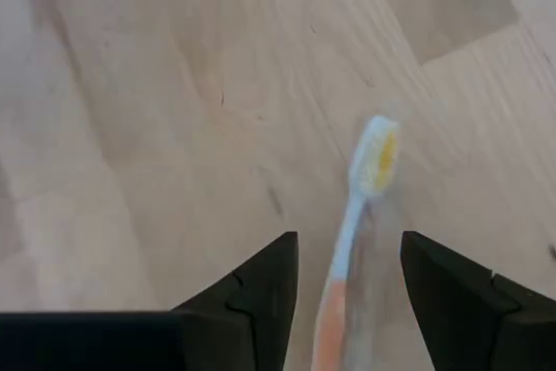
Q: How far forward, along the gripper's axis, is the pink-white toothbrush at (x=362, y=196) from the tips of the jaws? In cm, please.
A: 2.9 centimeters.
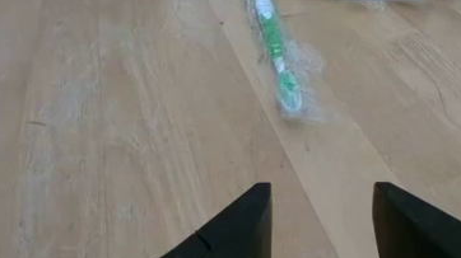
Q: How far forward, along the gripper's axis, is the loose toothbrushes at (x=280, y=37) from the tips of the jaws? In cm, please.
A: 21.1 centimeters.
